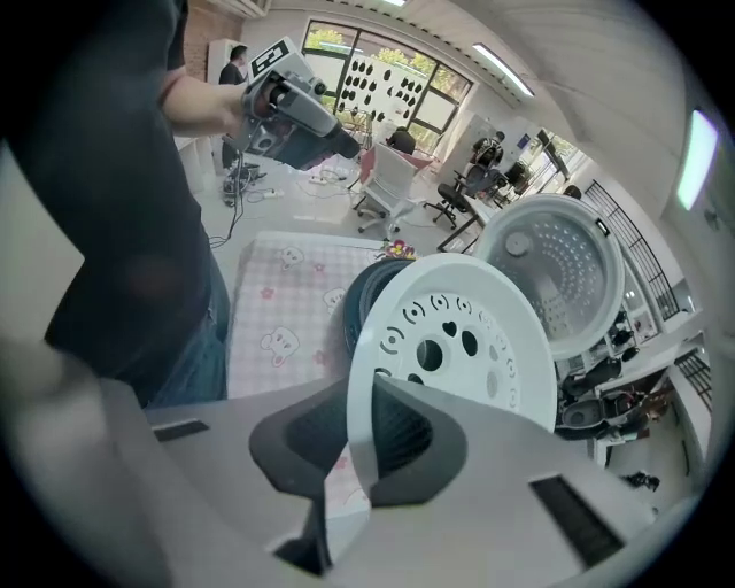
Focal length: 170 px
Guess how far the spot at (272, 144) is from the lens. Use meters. 0.171 meters.
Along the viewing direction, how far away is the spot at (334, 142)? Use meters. 0.170 meters.
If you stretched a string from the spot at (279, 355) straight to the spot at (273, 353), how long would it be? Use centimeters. 1.5 centimeters.
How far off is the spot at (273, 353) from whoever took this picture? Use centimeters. 36.0 centimeters.
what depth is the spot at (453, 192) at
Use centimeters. 227.8 centimeters.
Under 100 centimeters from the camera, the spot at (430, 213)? No.
